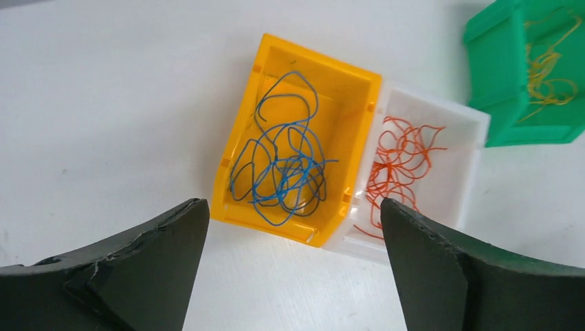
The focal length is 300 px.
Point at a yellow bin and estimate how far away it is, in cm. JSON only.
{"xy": [346, 85], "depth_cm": 30.2}
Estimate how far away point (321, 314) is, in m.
0.337
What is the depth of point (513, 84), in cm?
30.8
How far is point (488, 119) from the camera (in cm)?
29.3
